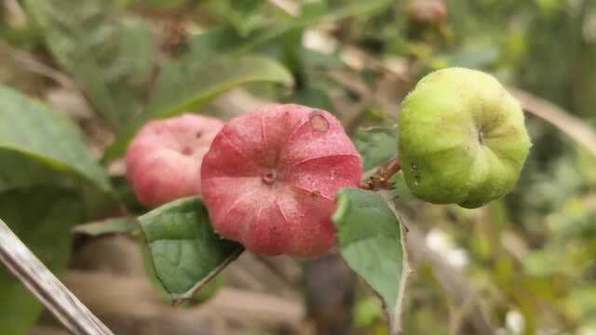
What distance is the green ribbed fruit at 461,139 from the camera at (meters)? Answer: Approximately 0.097 meters.
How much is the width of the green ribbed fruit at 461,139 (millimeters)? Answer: Just about 10 millimeters.
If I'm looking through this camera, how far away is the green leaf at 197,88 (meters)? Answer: It's about 0.145 meters away.
